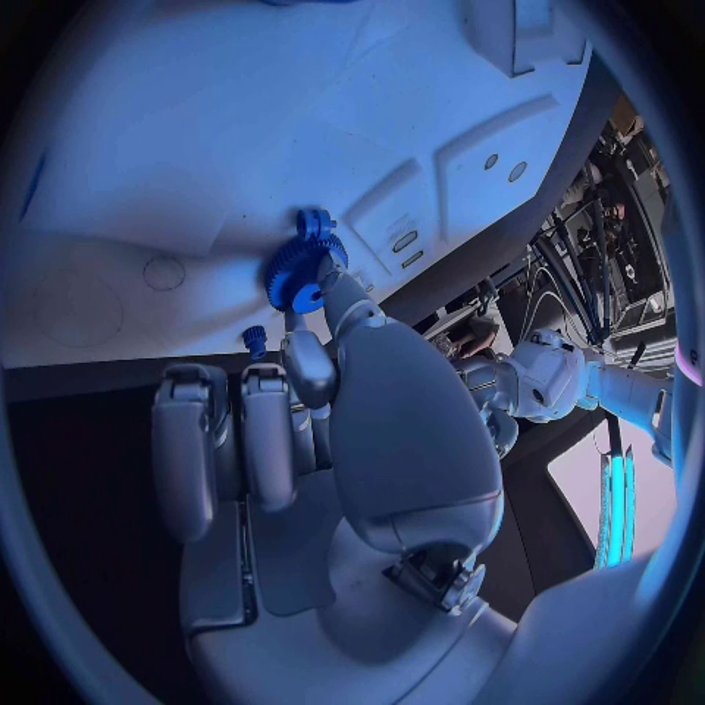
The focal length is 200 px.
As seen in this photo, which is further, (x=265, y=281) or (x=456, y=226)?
(x=456, y=226)

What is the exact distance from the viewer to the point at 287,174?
0.07 metres

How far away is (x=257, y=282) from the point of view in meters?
0.12

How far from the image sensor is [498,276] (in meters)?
0.99

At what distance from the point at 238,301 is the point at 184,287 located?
43 mm

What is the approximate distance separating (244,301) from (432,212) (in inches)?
6.08

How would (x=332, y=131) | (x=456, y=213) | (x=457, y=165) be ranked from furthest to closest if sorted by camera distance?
(x=456, y=213), (x=457, y=165), (x=332, y=131)

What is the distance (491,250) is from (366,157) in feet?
1.13

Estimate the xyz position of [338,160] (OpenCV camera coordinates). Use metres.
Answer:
(-0.004, -0.071, 0.075)

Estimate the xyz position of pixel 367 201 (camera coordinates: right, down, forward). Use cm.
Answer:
(1.2, -7.1, 10.3)

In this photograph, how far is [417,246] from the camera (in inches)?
6.46

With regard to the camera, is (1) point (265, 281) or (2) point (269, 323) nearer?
(1) point (265, 281)

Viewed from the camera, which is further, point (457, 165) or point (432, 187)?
point (432, 187)

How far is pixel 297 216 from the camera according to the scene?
0.09 metres

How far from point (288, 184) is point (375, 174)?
4.7 centimetres

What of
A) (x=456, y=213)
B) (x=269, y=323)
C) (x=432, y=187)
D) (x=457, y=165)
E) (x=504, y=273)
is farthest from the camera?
(x=504, y=273)

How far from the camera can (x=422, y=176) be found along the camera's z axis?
0.307ft

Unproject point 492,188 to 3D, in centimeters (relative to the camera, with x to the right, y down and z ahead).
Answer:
(12.5, -11.3, 12.0)

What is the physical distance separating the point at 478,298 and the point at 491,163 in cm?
162.1

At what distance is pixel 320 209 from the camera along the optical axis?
97mm

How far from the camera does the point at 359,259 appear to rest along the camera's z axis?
0.16m

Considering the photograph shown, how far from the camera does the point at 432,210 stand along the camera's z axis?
13.1 cm

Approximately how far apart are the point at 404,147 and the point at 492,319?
1.69 m
